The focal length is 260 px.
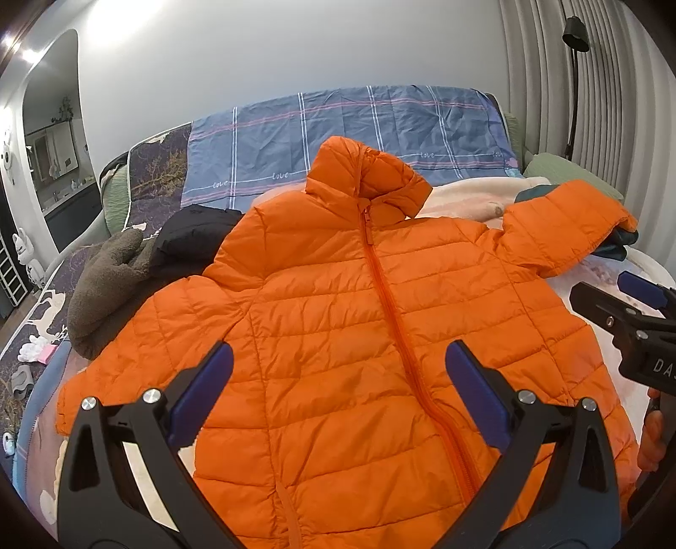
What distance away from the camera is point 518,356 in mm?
198

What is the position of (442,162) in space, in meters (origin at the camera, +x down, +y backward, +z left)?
(-0.443, -0.970, -0.442)

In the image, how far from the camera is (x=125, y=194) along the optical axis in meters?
0.987

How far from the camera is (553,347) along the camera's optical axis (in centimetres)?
18.9

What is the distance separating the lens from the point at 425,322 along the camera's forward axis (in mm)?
273

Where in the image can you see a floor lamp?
(574, 76)

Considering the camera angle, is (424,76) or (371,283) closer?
(371,283)

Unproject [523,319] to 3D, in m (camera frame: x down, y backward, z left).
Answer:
(0.059, -0.233, -0.209)

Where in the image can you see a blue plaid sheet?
(338, 131)

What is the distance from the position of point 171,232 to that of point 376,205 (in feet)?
1.146

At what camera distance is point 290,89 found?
102.6cm

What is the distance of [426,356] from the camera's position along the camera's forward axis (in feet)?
0.760

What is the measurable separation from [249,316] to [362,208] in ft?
0.800

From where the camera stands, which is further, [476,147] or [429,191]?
[476,147]

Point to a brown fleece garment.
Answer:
(105,278)

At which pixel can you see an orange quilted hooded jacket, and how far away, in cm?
[338, 304], 31.6 cm

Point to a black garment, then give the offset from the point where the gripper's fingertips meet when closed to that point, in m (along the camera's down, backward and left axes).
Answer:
[190, 236], offset (-0.083, -0.231, 0.234)

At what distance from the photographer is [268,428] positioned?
0.608 ft

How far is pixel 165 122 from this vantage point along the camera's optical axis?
1011 mm

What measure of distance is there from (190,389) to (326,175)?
1.239ft

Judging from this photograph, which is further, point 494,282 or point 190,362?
point 494,282

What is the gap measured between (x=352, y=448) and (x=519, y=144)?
5.134 feet
